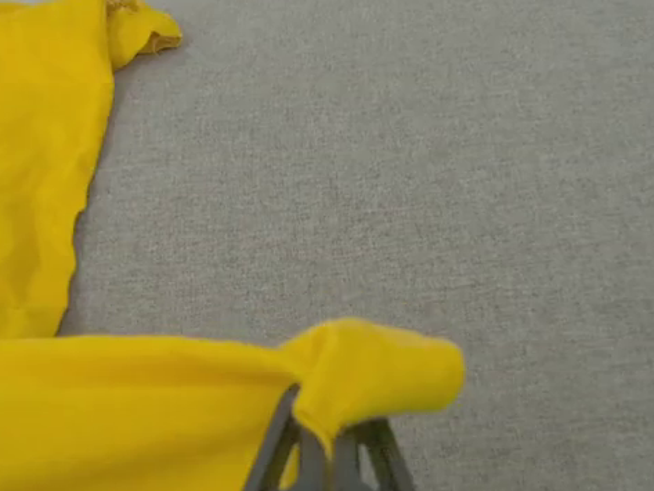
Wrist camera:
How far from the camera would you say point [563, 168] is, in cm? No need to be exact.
Depth: 25 cm.
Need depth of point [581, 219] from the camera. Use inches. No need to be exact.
9 in.
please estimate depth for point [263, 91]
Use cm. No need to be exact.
Point [263, 91] sits about 31 cm away.
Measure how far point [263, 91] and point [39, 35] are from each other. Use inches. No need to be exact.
roughly 4 in
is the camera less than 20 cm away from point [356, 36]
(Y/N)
N
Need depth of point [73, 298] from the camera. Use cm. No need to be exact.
24 cm.
